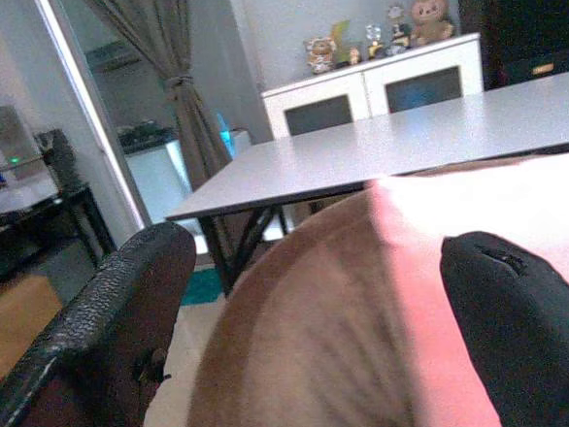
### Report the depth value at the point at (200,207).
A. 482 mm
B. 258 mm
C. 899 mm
C

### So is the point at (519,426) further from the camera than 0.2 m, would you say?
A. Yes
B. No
B

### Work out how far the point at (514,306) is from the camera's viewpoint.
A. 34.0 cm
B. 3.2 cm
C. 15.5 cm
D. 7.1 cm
D

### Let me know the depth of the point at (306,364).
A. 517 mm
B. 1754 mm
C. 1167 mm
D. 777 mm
A

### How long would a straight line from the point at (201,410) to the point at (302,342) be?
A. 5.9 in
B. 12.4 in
A

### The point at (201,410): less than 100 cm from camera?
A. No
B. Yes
B

